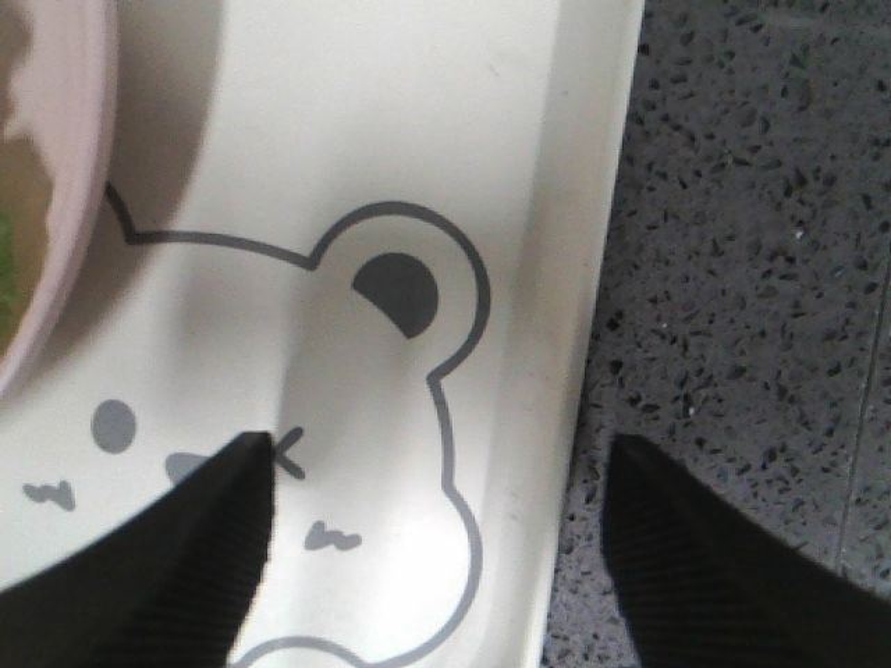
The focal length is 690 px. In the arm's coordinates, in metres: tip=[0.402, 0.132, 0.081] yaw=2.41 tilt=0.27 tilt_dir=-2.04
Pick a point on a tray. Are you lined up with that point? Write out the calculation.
Tray: at (344, 253)
Spot straight below the gripper: (448, 458)
Gap right in the image: about -0.021 m
Gap up in the image: about 0.039 m
Image right, in the arm's axes = (cos(yaw), sin(yaw)) = (cos(2.41), sin(2.41)) = (-0.744, 0.668)
Image up, in the arm's axes = (-sin(yaw), cos(yaw)) = (-0.668, -0.744)
Move = gap right * image right + gap up * image up = -0.021 * (-0.744, 0.668) + 0.039 * (-0.668, -0.744) = (-0.010, -0.043) m
Target = tip + move = (0.402, 0.132) + (-0.010, -0.043) = (0.392, 0.089) m
Distance to move = sqrt((-0.010)^2 + (-0.043)^2) = 0.044 m
Lined up (within 0.02 m)? 0.044 >= 0.02, so no
